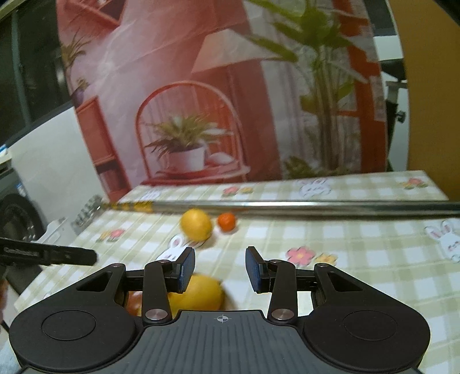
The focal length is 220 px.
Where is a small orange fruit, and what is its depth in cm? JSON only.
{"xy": [227, 220], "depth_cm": 38.2}
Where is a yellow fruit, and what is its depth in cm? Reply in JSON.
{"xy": [195, 222], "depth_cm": 36.1}
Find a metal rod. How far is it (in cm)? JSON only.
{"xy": [377, 208], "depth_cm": 29.2}
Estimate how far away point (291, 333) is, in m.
0.049
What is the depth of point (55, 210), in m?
1.241
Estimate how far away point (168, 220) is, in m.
0.477
